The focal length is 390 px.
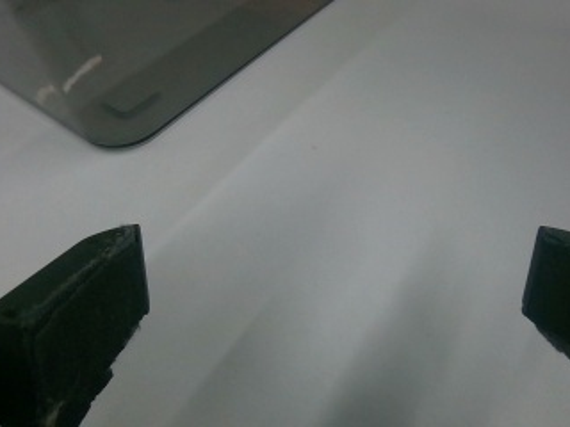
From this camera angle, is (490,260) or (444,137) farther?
(444,137)

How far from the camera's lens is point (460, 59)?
0.709ft

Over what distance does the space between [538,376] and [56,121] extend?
0.23 m

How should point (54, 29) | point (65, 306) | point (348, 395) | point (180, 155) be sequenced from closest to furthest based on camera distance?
1. point (65, 306)
2. point (348, 395)
3. point (180, 155)
4. point (54, 29)

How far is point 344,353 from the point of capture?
0.13 metres

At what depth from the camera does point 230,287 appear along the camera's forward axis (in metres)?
0.14

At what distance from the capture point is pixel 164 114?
0.617 feet

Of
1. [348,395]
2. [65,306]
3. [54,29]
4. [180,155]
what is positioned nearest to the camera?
[65,306]

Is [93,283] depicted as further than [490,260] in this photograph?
No

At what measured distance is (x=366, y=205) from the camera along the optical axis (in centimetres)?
16.2

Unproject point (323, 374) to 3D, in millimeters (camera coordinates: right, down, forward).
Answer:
(13, 53, 126)

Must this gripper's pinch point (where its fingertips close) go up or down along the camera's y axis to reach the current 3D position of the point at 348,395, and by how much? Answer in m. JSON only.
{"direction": "down", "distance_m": 0.051}

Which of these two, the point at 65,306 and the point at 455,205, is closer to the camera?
the point at 65,306

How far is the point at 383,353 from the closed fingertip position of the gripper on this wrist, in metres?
0.05

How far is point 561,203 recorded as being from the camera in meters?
0.16

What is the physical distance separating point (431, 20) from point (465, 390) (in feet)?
0.71

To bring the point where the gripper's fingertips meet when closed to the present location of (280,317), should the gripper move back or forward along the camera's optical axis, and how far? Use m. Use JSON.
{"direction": "forward", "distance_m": 0.023}

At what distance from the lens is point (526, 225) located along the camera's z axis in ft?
0.51

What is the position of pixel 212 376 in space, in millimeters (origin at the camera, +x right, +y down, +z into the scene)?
(-23, 53, 125)

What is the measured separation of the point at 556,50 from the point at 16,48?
1.012 feet

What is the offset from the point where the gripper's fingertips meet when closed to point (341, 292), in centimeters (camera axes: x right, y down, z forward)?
(0.6, 2.1, 2.8)

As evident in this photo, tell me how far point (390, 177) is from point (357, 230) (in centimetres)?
3.3

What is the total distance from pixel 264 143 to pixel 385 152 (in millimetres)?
56

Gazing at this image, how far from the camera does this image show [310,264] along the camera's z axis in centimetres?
14.7

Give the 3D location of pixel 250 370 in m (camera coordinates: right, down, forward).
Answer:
(-0.011, 0.051, 0.126)

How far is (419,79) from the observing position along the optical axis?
20.6cm

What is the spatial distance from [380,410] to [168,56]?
19.9 centimetres
